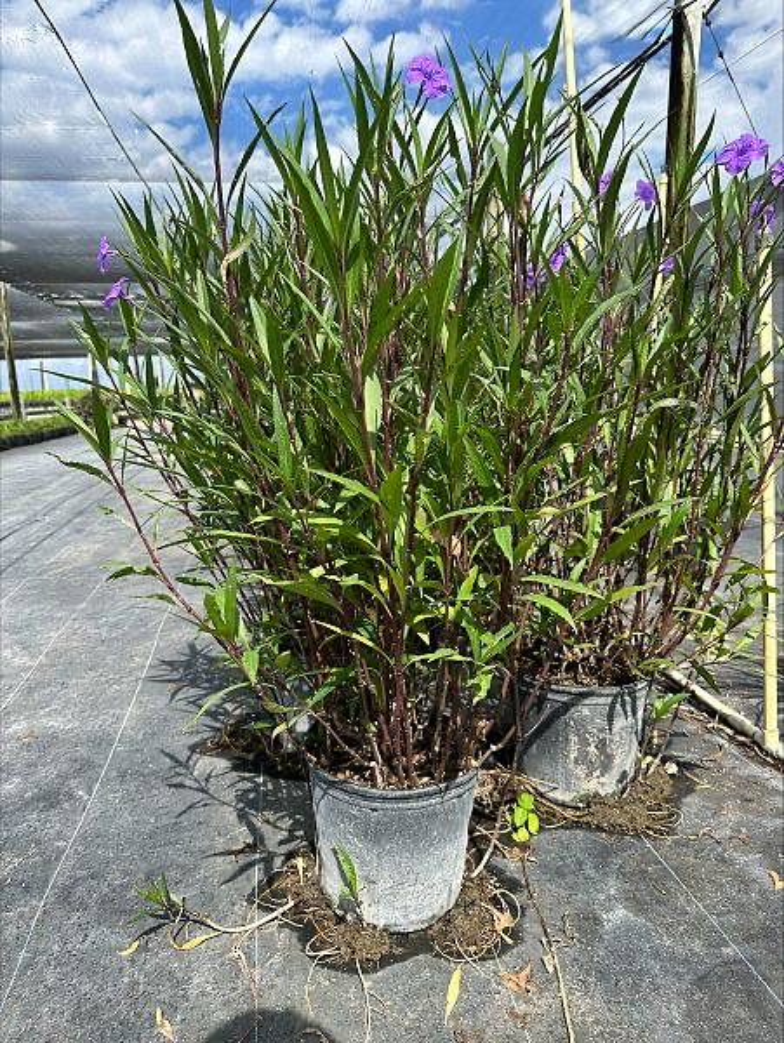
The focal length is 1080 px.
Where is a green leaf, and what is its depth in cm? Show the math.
Location: (372, 402)
Endpoints: (372, 372), (372, 433)
Apparent size = 433 − 372 = 61 px
Real size ≈ 9.4 cm
Distance from the camera = focal length × real size ÷ apparent size = 1080 × 9.4 ÷ 61 = 166.4 cm
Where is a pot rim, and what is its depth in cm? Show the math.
Location: (395, 793)
Endpoints: (312, 783), (470, 790)
Apparent size = √((470 − 312)² + (790 − 783)²) = 158 px
Real size ≈ 28.0 cm
Distance from the camera = focal length × real size ÷ apparent size = 1080 × 28.0 ÷ 158 = 191.4 cm
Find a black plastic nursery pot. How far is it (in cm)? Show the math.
Location: (392, 849)
Endpoints: (317, 826), (463, 870)
Apparent size = √((463 − 317)² + (870 − 826)²) = 152 px
Real size ≈ 27.5 cm
Distance from the camera = focal length × real size ÷ apparent size = 1080 × 27.5 ÷ 152 = 195.4 cm
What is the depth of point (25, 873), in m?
2.22
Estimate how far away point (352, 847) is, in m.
1.95
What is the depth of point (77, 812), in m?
2.45
